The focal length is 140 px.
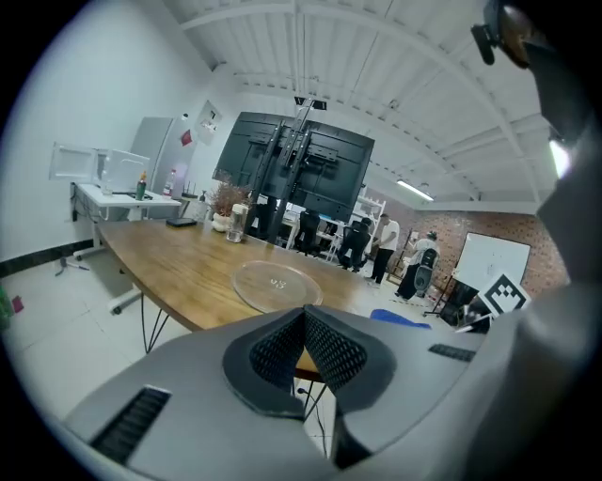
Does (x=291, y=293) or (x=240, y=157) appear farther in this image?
(x=240, y=157)

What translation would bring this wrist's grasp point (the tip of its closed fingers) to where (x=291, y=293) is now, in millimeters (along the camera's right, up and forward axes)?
(-42, -93, 259)

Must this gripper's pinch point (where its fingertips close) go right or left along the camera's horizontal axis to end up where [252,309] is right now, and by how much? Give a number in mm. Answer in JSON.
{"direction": "left", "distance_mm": 114}

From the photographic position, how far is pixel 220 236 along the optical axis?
60.5cm

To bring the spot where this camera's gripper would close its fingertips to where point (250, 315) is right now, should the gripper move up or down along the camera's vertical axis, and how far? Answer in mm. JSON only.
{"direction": "down", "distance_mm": 95}

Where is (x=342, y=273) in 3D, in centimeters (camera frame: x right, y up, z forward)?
(19.5, -17.2, 68.3)

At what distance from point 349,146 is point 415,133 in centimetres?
230.5

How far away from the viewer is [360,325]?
0.07 metres

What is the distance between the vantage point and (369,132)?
234.0cm

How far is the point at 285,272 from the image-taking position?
47.3cm

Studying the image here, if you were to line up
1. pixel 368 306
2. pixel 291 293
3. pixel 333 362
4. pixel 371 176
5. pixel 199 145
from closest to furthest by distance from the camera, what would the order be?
pixel 333 362
pixel 291 293
pixel 368 306
pixel 199 145
pixel 371 176

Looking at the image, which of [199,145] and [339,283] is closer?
[339,283]

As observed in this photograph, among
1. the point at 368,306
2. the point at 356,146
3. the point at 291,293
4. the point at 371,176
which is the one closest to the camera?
the point at 291,293

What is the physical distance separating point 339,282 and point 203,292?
18.67 inches

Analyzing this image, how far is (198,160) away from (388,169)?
4459 millimetres

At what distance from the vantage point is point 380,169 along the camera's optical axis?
354.3 cm

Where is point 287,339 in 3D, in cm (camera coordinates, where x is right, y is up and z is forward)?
(-1.1, -6.6, 8.2)

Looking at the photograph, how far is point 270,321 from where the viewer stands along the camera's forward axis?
8.4 cm

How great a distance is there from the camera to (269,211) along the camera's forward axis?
2.15 meters

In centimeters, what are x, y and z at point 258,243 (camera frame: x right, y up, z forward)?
(-22.9, -2.2, 69.6)

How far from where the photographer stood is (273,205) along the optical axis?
2.14 meters

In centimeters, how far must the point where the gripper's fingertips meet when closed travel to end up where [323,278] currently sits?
45.8

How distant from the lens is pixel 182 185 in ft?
4.62

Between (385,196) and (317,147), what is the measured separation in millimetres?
4048

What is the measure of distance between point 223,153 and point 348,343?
4.865 ft

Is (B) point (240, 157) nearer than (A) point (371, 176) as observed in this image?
Yes

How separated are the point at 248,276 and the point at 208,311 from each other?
164mm
